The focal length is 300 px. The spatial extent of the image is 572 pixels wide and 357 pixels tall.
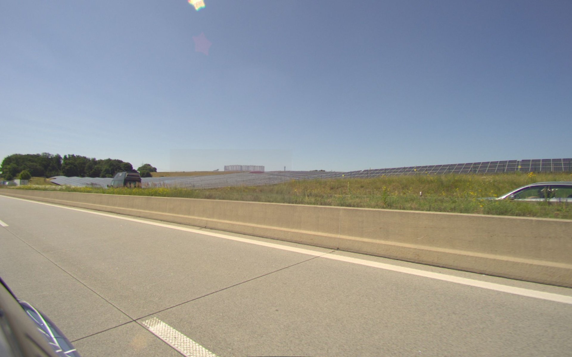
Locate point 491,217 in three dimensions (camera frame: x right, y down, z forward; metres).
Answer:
(3.34, 0.63, 4.74)

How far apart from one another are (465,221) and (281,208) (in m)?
4.11

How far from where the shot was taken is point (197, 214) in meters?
10.2

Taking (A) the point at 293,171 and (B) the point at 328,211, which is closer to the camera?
(B) the point at 328,211

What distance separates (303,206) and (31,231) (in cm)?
890

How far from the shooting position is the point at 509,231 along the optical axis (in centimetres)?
459

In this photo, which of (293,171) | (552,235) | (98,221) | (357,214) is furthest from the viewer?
(293,171)

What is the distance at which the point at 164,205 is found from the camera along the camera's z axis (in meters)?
11.8

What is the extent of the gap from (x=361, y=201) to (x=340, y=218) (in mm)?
2066

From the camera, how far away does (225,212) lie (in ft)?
29.9

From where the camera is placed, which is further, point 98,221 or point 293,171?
point 293,171

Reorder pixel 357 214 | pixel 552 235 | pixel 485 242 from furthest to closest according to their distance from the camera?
1. pixel 357 214
2. pixel 485 242
3. pixel 552 235

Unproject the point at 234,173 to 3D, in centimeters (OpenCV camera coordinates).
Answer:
(-467, -41, 2966)

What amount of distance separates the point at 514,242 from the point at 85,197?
20.9m

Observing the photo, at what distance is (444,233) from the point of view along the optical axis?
5127 mm

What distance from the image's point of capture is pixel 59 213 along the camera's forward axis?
15743 millimetres

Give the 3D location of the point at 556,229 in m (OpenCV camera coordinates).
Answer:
(3.89, 0.72, 4.21)

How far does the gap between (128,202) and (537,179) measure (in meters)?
29.2

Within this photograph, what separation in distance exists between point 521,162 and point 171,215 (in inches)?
1872

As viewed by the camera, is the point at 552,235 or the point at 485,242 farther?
the point at 485,242

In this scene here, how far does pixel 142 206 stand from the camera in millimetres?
12953

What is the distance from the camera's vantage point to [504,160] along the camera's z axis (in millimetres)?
43304

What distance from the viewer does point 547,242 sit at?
14.0 ft
